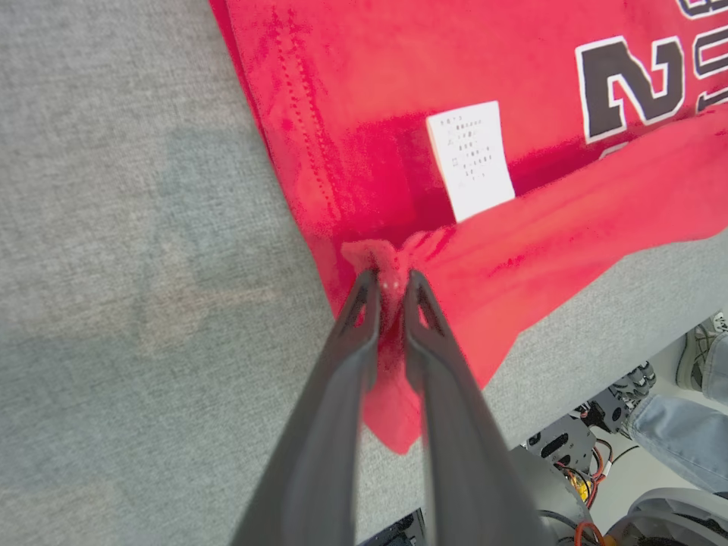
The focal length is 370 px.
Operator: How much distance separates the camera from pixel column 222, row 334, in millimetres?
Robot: Maybe 132 mm.
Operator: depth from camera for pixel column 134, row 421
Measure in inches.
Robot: I'd say 5.1 in.
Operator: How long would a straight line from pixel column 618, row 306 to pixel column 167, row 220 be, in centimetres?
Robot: Straight line: 25.2 cm.
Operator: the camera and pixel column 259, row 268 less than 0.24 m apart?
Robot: Yes.
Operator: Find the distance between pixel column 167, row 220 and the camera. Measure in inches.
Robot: Looks like 4.6 in.
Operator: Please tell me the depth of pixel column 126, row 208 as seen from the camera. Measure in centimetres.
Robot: 11.2 cm or so.
